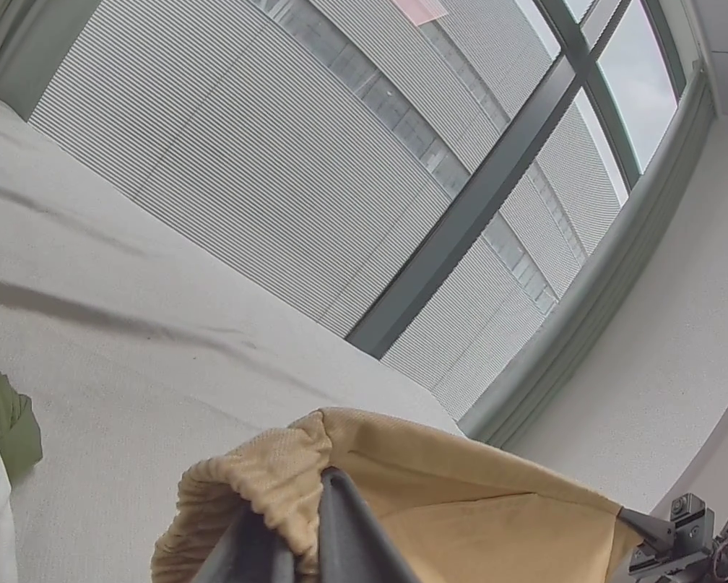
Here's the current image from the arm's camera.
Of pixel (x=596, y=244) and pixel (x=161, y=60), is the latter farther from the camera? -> Nope
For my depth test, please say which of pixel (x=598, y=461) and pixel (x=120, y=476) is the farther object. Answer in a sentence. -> Pixel (x=598, y=461) is further.
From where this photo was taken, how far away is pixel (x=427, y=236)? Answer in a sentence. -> Its depth is about 1.48 metres.
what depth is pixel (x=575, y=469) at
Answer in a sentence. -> Pixel (x=575, y=469) sits about 1.67 metres away.
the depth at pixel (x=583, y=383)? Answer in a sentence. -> That's 1.86 metres.
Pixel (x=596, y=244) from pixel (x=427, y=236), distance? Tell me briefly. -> Just about 1.02 metres.
